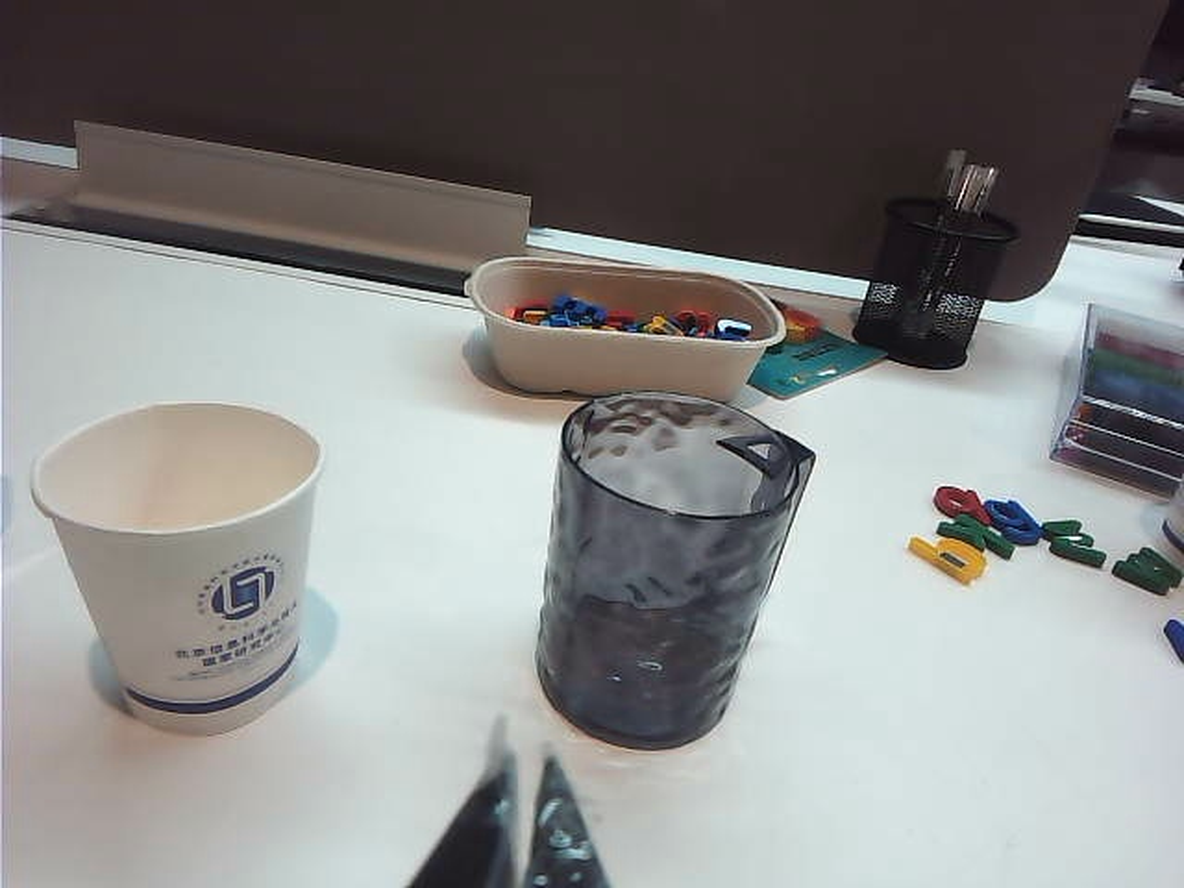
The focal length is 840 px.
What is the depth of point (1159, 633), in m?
0.370
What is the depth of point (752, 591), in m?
0.257
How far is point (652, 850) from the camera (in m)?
0.249
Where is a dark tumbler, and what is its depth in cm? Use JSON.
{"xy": [679, 489], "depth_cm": 31.2}
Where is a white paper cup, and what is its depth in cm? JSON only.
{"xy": [178, 504], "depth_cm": 27.9}
